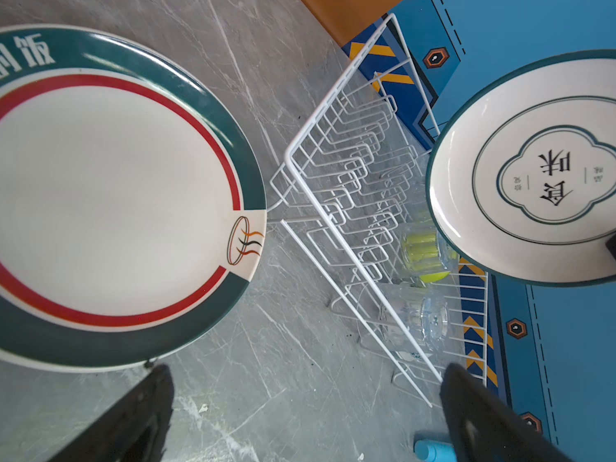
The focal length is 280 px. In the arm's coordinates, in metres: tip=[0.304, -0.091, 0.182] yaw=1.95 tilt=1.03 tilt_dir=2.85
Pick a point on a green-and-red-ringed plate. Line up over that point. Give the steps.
Green-and-red-ringed plate: at (95, 202)
Going straight down, the gripper lands at: (163, 346)
Gap right in the image ~ -0.047 m
Gap up in the image ~ 0.085 m
Image right, in the arm's axes = (cos(yaw), sin(yaw)) = (cos(1.95), sin(1.95)) = (-0.370, 0.929)
Image up, in the arm's axes = (-sin(yaw), cos(yaw)) = (-0.929, -0.370)
Move = gap right * image right + gap up * image up = -0.047 * (-0.370, 0.929) + 0.085 * (-0.929, -0.370) = (-0.062, -0.075) m
Goal = tip + move = (0.304, -0.091) + (-0.062, -0.075) = (0.242, -0.166) m
Length of the move = sqrt((-0.062)**2 + (-0.075)**2) = 0.097 m
Lined up before moving (within 0.02 m)? 0.097 >= 0.02, so no
